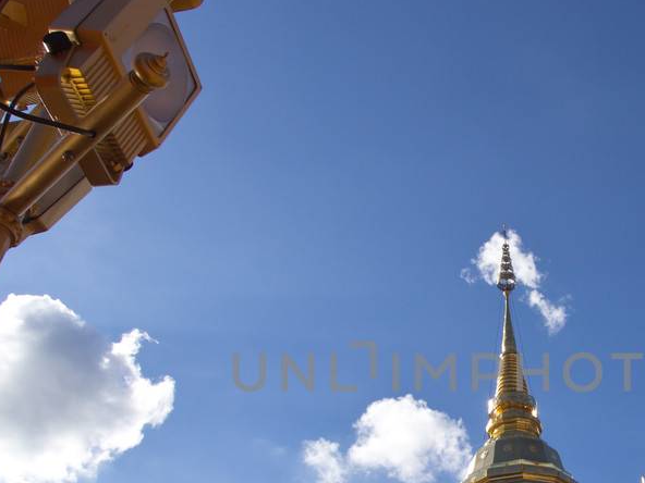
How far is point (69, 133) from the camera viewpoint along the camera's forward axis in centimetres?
271

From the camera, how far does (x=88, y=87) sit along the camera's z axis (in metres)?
2.49

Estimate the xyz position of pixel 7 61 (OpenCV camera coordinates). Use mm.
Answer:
(-1090, -618, 3770)

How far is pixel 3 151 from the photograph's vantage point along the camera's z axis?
3206 millimetres

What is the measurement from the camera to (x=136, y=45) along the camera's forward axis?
2.63m

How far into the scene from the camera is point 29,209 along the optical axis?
8.94 feet

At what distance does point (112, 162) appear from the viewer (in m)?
2.73

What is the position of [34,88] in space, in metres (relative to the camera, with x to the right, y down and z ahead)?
(-0.82, -0.43, 3.07)

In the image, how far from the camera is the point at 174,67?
2865mm

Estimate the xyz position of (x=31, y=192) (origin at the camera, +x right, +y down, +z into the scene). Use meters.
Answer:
(-0.73, -0.11, 2.68)

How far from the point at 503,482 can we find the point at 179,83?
10.7 metres

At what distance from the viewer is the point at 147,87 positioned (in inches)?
97.1

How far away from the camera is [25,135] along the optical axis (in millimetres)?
3026
